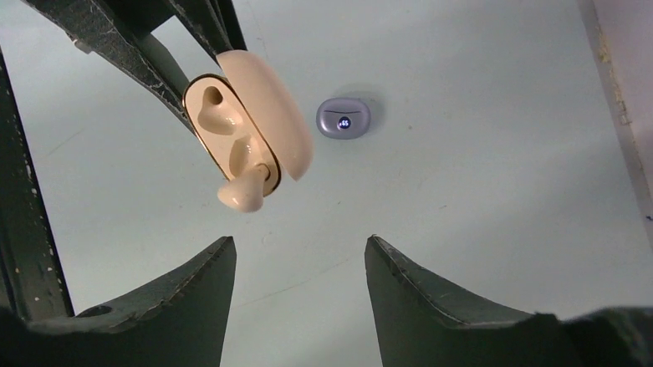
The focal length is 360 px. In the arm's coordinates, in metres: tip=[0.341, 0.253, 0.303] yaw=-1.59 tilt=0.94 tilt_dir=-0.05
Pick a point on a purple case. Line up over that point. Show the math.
Purple case: pixel (342, 117)
Where the gripper would land: (290, 228)
Offset right in the image ≈ 0.058 m
Offset up in the image ≈ 0.128 m
Image right, in the arm's axes = (cos(yaw), sin(yaw)) = (cos(-1.59), sin(-1.59)) = (-0.019, -1.000)
Image up, in the arm's axes = (-sin(yaw), cos(yaw)) = (1.000, -0.019)
Move = offset right × image right + offset up × image up = 0.058 × (-0.019, -1.000) + 0.128 × (1.000, -0.019) = (0.127, -0.060) m
Target = tip + move = (0.341, 0.253) + (0.127, -0.060) = (0.468, 0.193) m
Length of the move = √(0.127² + (-0.060)²) = 0.140 m
Lined up to begin with (within 0.02 m)? 0.140 ≥ 0.02, so no
